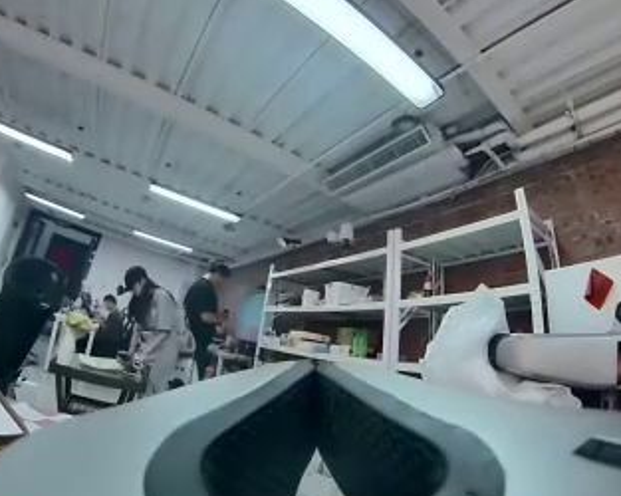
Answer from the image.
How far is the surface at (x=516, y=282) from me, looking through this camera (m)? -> 2.09m, roughly.
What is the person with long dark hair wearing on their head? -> A dark cap
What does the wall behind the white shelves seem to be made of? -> Brick
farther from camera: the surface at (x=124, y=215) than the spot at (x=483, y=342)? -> Yes.
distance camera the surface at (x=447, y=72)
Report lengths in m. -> The depth is 1.83m.
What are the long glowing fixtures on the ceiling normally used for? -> Lighting the room
